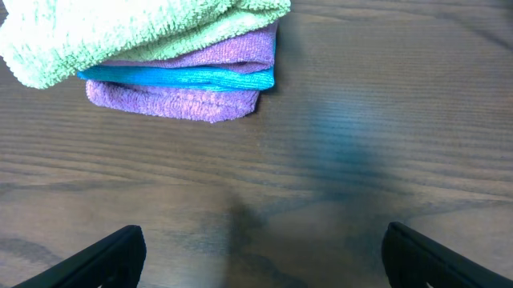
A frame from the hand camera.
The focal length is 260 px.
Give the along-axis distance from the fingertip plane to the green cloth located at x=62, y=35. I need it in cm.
approximately 7.8 centimeters
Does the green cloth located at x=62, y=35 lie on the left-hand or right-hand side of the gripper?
left
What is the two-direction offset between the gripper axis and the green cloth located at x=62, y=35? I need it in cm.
10.4 centimeters to the left; 6.4 centimeters up
